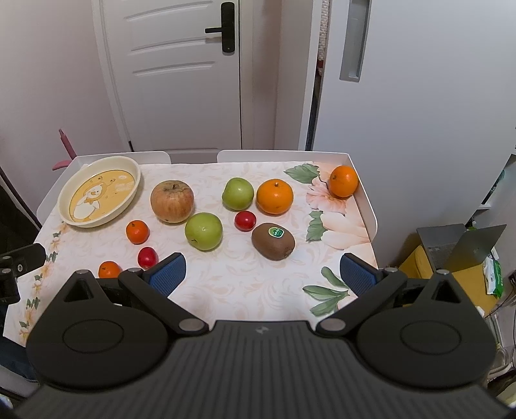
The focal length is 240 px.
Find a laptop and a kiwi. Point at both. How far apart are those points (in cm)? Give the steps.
Laptop: pixel (461, 244), depth ≈ 53.4 cm
Kiwi: pixel (273, 240), depth ≈ 32.5 cm
Difference in the image plane ≈ 60.1 cm
Depth difference = 53.4 - 32.5 = 20.9 cm
Distance = √(difference in the image plane² + depth difference²) = √(60.1² + 20.9²) = 63.6 cm
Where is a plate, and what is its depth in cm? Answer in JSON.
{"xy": [100, 191], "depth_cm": 42.5}
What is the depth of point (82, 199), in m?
0.407
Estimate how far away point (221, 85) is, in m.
1.183
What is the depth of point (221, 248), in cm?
35.4
